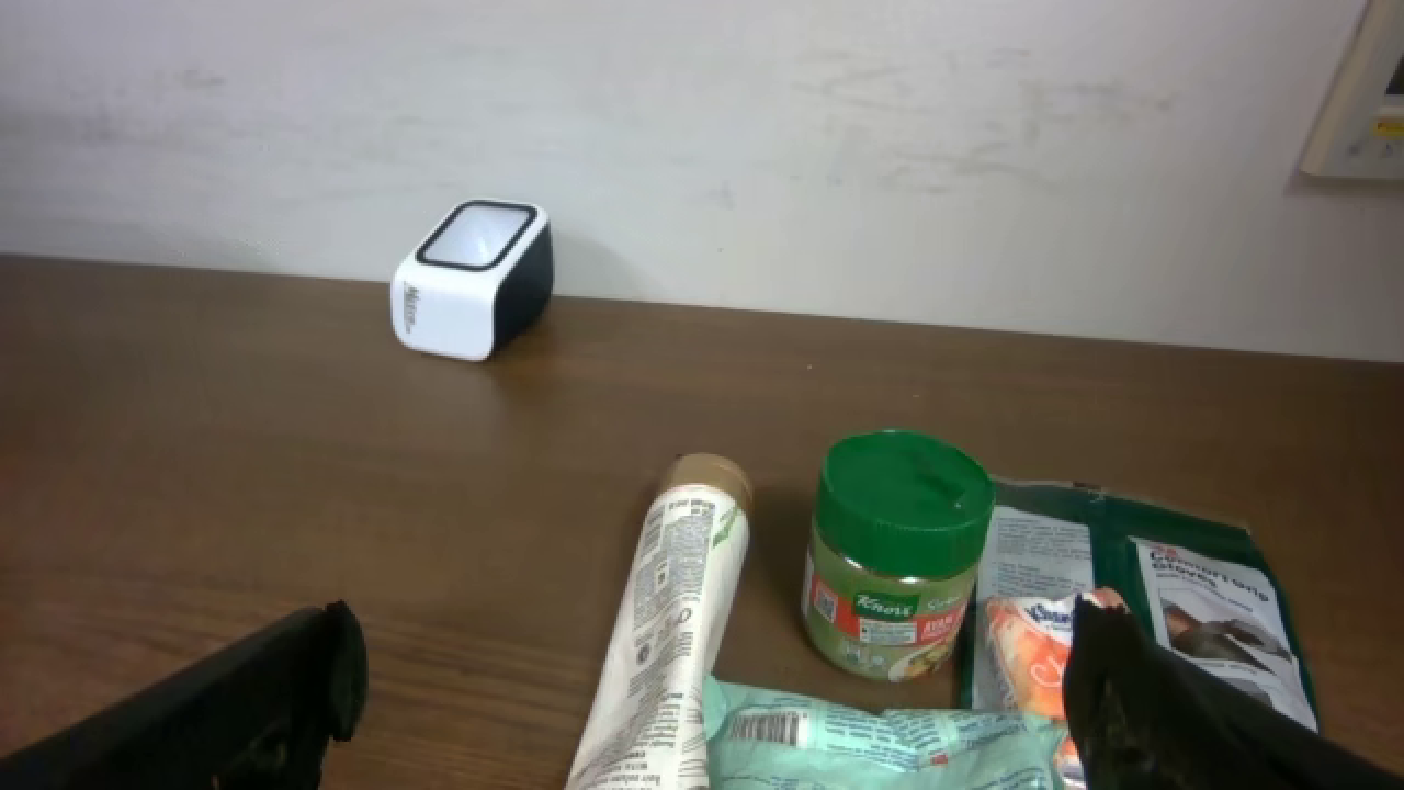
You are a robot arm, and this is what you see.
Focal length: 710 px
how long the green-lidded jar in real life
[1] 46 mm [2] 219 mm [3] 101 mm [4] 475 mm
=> 3
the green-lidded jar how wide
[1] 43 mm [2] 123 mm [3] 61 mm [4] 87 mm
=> 3
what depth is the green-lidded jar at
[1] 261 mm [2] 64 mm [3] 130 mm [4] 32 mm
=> 1
